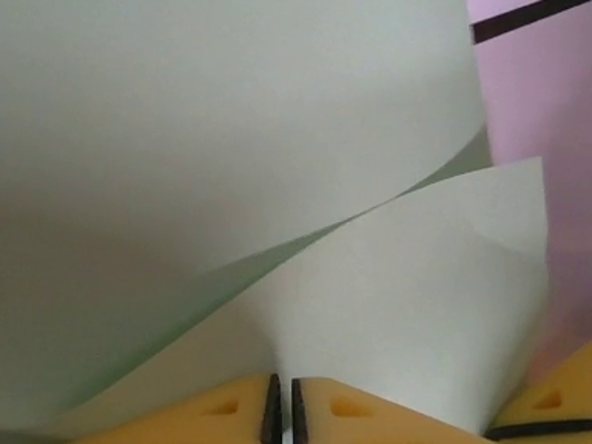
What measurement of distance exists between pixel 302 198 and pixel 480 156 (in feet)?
0.15

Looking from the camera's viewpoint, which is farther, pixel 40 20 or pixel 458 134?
pixel 458 134

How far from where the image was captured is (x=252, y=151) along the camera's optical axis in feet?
0.29

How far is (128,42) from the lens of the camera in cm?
7.6

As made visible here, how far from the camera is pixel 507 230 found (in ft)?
0.43

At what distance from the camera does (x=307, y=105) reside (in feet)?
0.31

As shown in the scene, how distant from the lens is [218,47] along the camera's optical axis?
83mm

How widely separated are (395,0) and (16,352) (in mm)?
79

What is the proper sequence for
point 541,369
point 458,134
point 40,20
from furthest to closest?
point 541,369
point 458,134
point 40,20

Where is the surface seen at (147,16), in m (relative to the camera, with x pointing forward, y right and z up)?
(0.077, -0.019, 0.027)

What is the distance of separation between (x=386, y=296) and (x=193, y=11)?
5.9 cm

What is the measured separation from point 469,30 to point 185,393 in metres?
0.08

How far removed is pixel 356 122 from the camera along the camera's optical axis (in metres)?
0.10

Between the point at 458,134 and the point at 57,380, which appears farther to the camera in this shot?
the point at 458,134

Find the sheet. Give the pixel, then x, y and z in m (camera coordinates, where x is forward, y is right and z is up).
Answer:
(141,40), at (0.077, -0.020, 0.023)

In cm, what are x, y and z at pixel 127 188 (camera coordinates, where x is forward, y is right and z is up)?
(7.9, -2.2, 0.4)

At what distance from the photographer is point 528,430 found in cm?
12.6

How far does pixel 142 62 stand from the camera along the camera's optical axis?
3.04 inches
